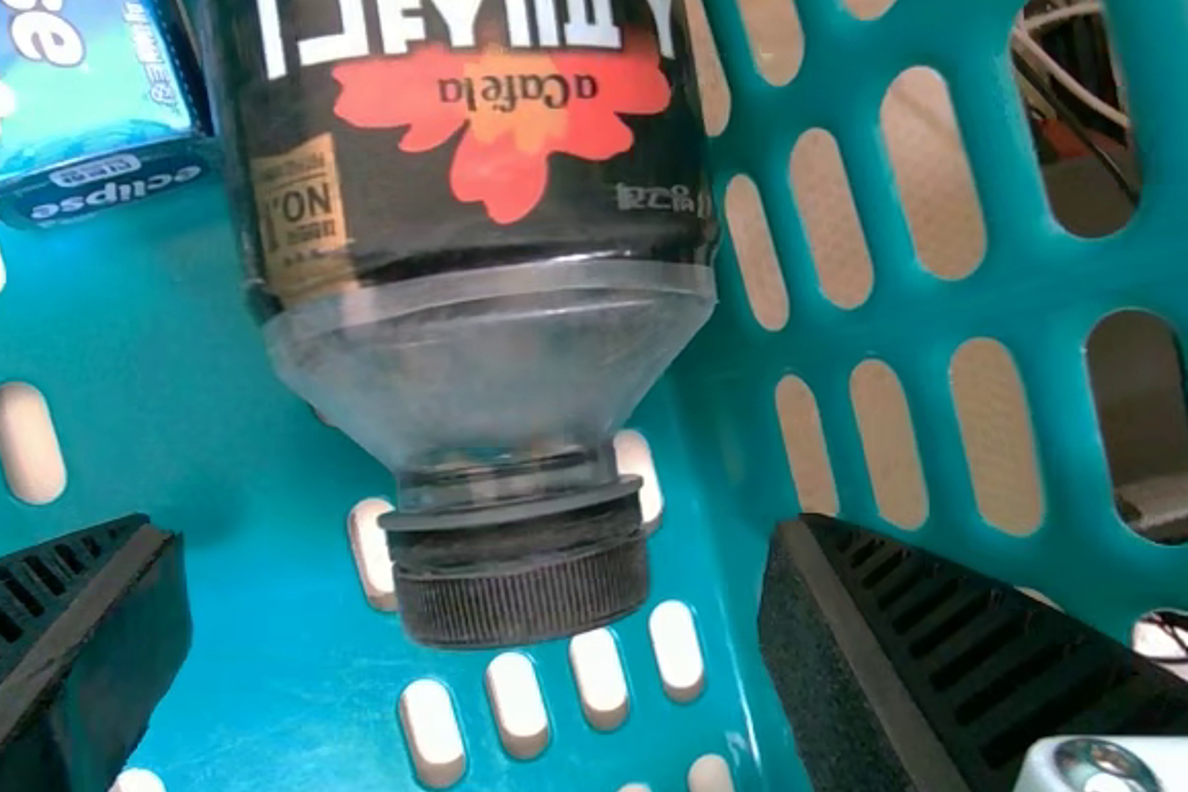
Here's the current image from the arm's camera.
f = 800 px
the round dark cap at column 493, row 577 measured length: 3.5 cm
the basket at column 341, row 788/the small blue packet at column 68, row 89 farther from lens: The basket
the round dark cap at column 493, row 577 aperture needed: 1.8 cm
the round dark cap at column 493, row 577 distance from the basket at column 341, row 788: 7.9 cm
